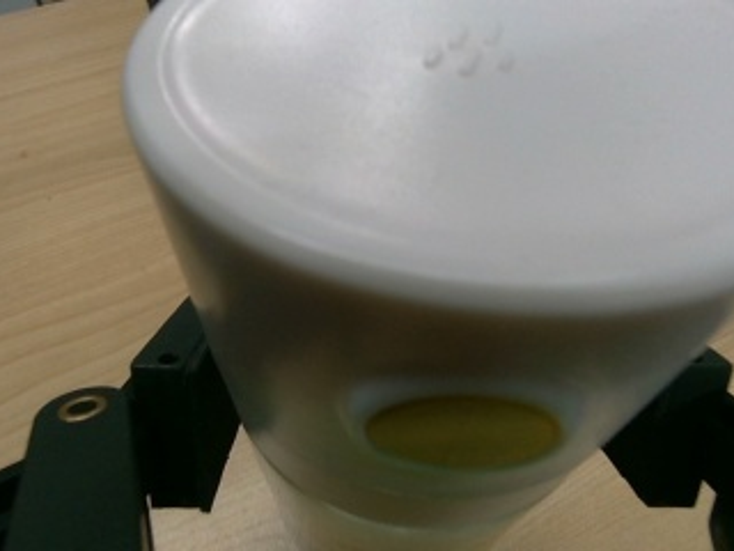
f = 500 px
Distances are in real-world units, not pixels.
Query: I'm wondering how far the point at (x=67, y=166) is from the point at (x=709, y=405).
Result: Around 37.4 cm, point to point.
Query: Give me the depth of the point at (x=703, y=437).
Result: Maybe 7.5 cm.
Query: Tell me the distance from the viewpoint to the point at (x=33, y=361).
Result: Estimated at 25.7 cm.
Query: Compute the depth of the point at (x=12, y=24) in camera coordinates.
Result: Around 41.5 cm.
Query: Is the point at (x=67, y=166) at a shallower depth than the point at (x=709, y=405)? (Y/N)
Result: N
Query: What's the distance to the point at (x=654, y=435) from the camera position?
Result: The camera is 7.4 cm from the point at (x=654, y=435).
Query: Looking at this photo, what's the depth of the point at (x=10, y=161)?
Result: I'd estimate 33.1 cm.
